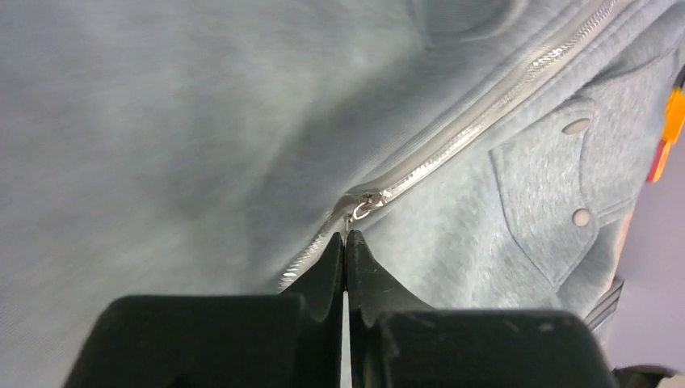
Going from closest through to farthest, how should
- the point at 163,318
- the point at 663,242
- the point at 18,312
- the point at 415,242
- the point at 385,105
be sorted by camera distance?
1. the point at 163,318
2. the point at 18,312
3. the point at 385,105
4. the point at 415,242
5. the point at 663,242

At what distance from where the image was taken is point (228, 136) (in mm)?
160

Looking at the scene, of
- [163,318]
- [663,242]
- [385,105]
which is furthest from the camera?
[663,242]

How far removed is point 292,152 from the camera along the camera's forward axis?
0.567 feet

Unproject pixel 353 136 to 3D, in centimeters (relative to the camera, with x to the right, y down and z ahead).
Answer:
(0.3, -3.0, 18.1)

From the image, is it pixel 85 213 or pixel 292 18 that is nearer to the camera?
pixel 85 213

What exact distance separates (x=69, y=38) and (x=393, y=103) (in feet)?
0.454

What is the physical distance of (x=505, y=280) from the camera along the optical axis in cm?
28.8

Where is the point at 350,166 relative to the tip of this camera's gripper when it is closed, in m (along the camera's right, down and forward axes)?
(0.001, -0.033, 0.031)

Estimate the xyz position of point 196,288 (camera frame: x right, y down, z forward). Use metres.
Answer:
(-0.073, 0.045, 0.167)

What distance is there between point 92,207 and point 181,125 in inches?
1.87

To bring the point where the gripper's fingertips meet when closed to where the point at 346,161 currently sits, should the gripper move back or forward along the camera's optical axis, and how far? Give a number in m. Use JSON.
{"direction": "forward", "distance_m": 0.031}

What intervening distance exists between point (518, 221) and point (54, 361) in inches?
11.49

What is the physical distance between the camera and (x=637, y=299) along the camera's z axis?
2.343 feet

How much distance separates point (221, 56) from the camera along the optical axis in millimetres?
148

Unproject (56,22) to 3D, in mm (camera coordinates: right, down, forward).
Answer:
(-98, -57, 115)

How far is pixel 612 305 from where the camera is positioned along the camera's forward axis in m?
0.726

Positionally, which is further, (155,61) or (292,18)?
(292,18)

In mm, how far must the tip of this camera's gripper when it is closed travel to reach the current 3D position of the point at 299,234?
38

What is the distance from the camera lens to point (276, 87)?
163 mm

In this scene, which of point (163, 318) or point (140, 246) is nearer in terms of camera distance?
point (163, 318)

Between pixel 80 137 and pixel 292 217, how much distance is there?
9.3 cm

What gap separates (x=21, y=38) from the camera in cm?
11.2

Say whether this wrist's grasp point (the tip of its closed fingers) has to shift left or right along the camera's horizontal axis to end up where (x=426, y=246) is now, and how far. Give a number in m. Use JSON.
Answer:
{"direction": "right", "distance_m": 0.053}

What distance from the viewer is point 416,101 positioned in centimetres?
19.0

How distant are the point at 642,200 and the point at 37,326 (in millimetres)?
887
